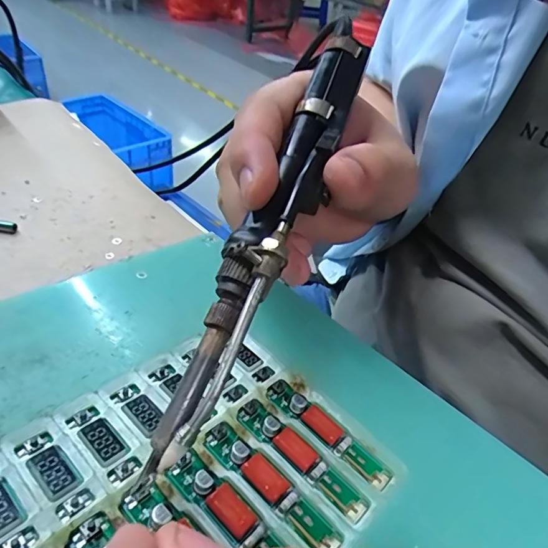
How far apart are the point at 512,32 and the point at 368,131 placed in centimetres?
7.4

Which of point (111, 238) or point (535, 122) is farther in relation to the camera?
point (111, 238)

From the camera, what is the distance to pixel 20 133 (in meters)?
0.384

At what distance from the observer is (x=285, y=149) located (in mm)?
175

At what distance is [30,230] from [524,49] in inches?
11.39

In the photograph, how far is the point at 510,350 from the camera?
0.225 meters

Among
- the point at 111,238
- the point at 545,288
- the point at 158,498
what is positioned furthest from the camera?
the point at 111,238

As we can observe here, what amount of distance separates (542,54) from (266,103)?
0.405 feet

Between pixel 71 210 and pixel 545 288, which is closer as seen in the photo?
pixel 545 288

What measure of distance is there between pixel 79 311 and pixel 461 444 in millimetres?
172

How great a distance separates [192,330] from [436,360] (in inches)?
5.41

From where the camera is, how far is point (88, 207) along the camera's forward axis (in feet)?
1.011

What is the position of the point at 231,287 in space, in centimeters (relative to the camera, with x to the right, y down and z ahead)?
(-1.5, 0.5, 15.4)

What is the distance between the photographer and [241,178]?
16.1cm

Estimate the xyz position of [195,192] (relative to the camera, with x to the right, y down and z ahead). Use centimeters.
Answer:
(-21.8, -22.8, 122.6)

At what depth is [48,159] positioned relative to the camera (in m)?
0.379

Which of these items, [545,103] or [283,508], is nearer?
[283,508]

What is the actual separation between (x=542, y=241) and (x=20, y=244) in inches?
11.55

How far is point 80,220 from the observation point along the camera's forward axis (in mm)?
296

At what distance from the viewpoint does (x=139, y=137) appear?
127.3 centimetres

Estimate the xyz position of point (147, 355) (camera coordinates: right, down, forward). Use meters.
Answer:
(-0.052, 0.034, 0.182)

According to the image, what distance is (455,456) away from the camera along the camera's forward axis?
0.574 feet

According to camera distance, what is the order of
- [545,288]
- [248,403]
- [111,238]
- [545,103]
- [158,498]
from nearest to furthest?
1. [158,498]
2. [248,403]
3. [545,103]
4. [545,288]
5. [111,238]
